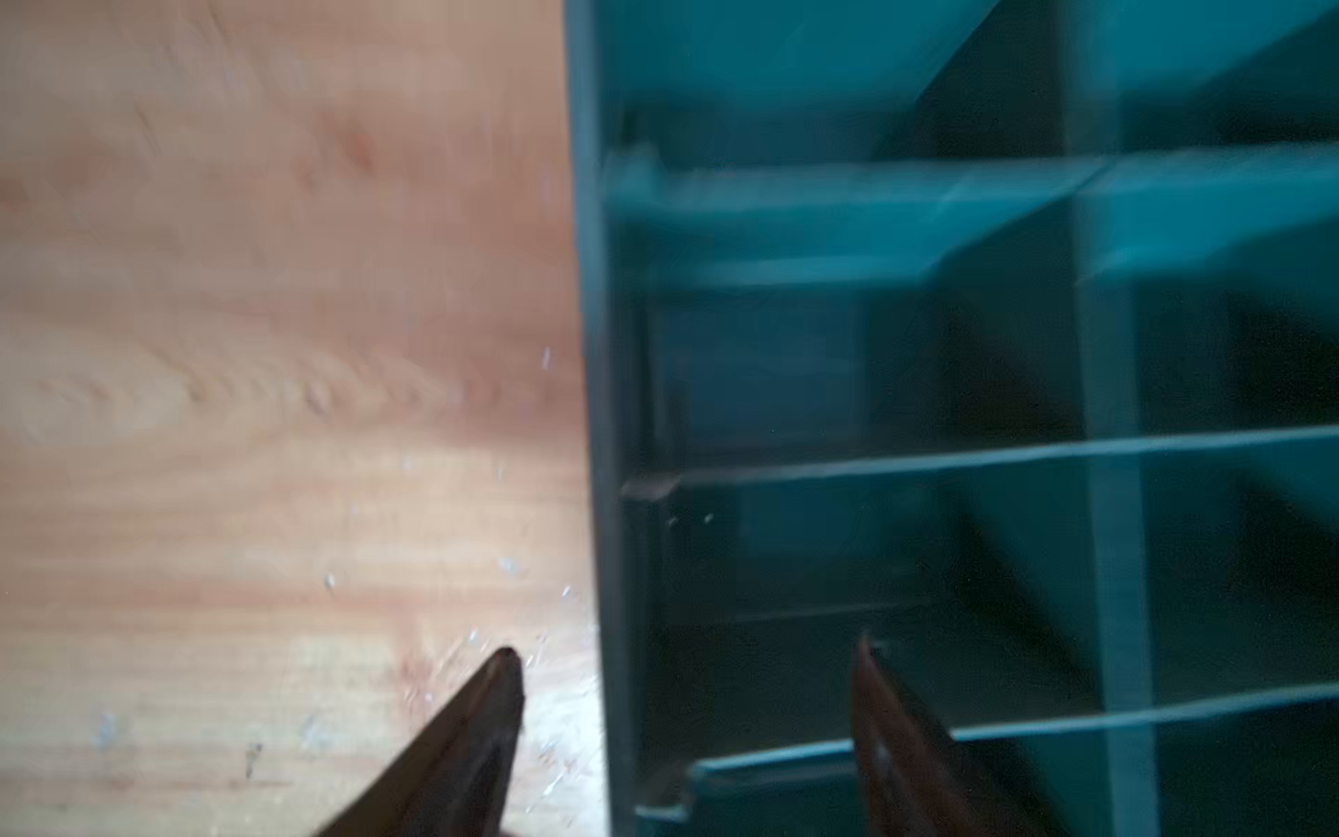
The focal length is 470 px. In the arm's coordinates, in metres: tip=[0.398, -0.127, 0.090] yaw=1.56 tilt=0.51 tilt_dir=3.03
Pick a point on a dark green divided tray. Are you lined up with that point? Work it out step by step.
Dark green divided tray: at (1104, 399)
Where the gripper would land: (662, 562)
Gap right in the picture ≈ 0.106 m
Gap up in the picture ≈ 0.053 m
Picture right, in the arm's axes = (cos(yaw), sin(yaw)) = (cos(1.56), sin(1.56)) = (0.011, 1.000)
Picture up, in the arm's axes = (-sin(yaw), cos(yaw)) = (-1.000, 0.011)
Move = gap right × picture right + gap up × picture up = 0.106 × (0.011, 1.000) + 0.053 × (-1.000, 0.011) = (-0.052, 0.107) m
Target = tip + move = (0.398, -0.127) + (-0.052, 0.107) = (0.346, -0.020) m
Distance to move = √((-0.052)² + 0.107²) = 0.119 m
Lined up (within 0.02 m)? 0.119 ≥ 0.02, so no
